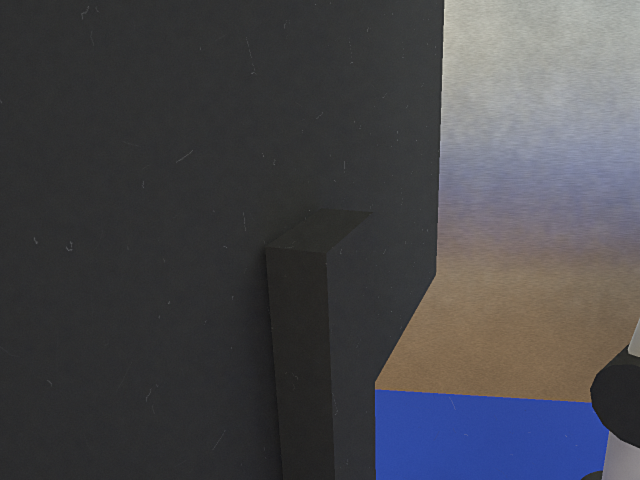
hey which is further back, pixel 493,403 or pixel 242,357 pixel 493,403
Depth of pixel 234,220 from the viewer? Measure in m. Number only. 0.189
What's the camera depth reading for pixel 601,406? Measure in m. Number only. 0.359
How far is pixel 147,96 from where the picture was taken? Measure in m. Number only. 0.144
